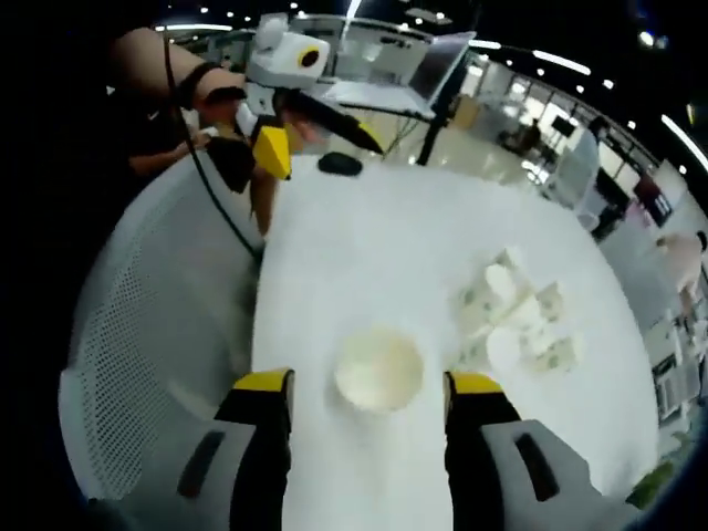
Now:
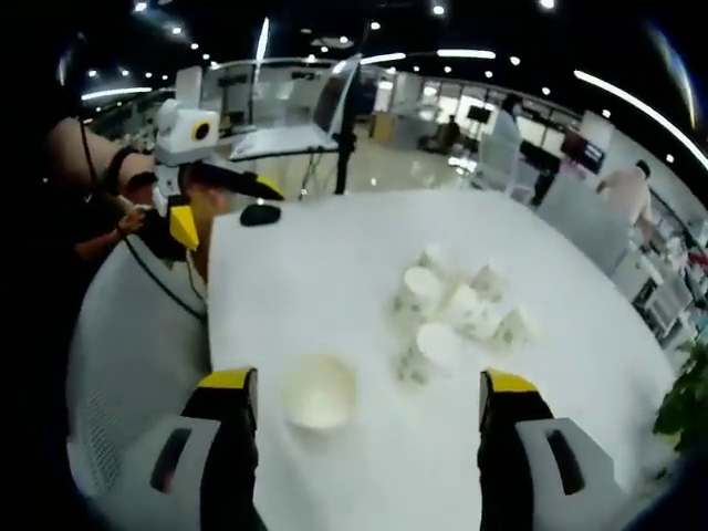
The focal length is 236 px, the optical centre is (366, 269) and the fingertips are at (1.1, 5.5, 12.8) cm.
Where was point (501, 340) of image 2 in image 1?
[545, 363]
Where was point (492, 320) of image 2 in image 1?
[544, 340]
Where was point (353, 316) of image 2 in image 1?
[420, 297]
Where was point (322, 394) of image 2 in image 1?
[382, 374]
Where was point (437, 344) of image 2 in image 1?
[501, 350]
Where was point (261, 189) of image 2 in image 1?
[360, 136]
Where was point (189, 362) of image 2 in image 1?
[231, 296]
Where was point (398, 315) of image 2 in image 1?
[467, 309]
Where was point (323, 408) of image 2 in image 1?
[383, 389]
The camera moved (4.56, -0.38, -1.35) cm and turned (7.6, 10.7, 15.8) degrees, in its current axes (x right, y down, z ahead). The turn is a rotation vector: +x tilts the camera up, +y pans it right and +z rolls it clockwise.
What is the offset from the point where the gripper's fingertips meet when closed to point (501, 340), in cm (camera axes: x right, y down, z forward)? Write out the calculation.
In image 1: (545, 363)
Lens distortion: too large to triangulate
Depth by eye ~ 28.4 cm
Right of the camera ~ 19.2 cm
Down from the camera ~ 10.0 cm
From the fingertips = (right, down, depth) - fingertips = (19.2, 10.0, 28.4) - (1.1, 5.5, 12.8) = (18.1, 4.5, 15.6) cm
Between the fingers? no
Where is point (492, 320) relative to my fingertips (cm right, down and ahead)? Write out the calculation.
In image 1: (544, 340)
Lens distortion: too large to triangulate
Depth by eye ~ 29.3 cm
Right of the camera ~ 17.9 cm
Down from the camera ~ 7.1 cm
From the fingertips = (right, down, depth) - fingertips = (17.9, 7.1, 29.3) - (1.1, 5.5, 12.8) = (16.8, 1.6, 16.5) cm
Between the fingers? no
